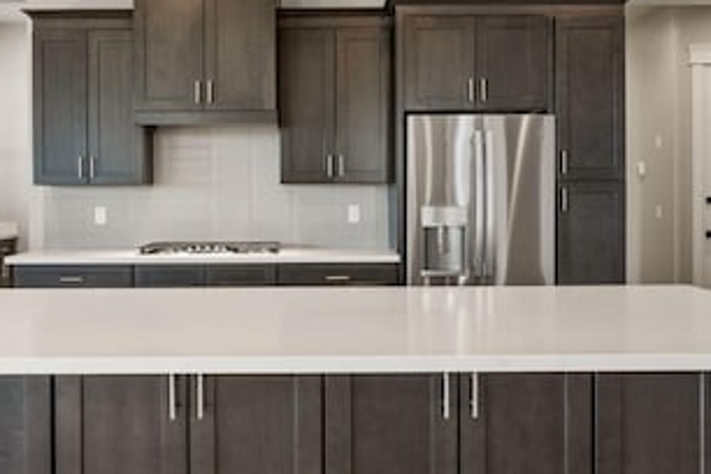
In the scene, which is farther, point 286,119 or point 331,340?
point 286,119

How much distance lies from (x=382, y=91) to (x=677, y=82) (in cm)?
346

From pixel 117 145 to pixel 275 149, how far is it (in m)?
1.01

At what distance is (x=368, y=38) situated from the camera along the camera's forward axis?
5185mm

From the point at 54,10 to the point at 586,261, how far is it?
3506 mm

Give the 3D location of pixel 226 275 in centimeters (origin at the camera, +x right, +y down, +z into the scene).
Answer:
(-73, 22, 483)

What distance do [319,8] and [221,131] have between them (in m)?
1.01

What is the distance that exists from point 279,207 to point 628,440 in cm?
366

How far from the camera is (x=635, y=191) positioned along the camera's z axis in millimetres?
7742

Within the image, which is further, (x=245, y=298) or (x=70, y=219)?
(x=70, y=219)

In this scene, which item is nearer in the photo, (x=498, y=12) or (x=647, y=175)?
(x=498, y=12)

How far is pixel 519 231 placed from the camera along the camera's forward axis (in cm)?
498

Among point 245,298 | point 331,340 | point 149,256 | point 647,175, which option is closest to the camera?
point 331,340

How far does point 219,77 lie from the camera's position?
4.91m

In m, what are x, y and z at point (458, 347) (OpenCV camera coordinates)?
(0.24, 0.26, 2.05)

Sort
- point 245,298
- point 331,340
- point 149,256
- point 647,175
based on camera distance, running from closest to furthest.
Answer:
point 331,340 < point 245,298 < point 149,256 < point 647,175

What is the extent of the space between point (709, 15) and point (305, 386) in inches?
253

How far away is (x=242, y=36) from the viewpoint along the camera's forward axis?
490 centimetres

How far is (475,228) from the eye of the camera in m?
4.95

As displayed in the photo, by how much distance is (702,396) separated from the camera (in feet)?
7.24

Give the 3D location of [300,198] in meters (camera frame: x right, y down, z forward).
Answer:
(-0.36, -0.25, 5.59)

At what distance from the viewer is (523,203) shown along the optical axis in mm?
4982

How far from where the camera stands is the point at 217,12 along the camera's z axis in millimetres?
4876
